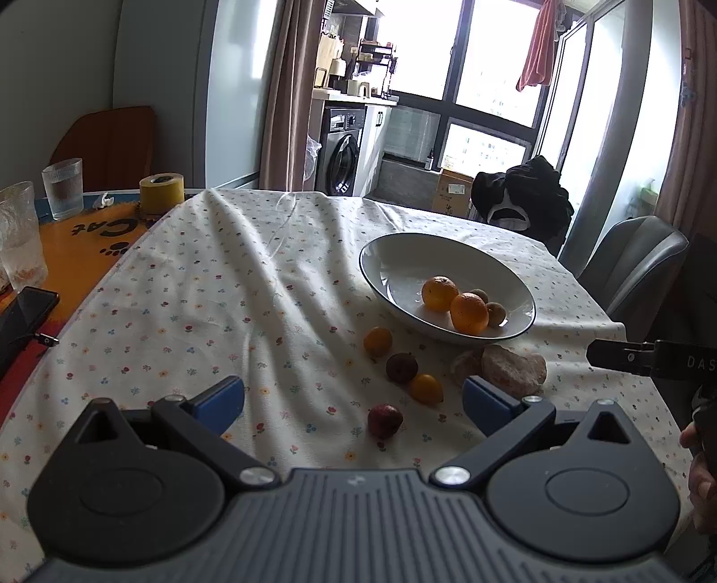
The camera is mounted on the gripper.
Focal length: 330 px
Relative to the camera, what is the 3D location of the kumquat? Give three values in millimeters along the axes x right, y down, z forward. (55, 69, 245)
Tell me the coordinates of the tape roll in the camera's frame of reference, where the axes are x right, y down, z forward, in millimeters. (-306, -170, 448)
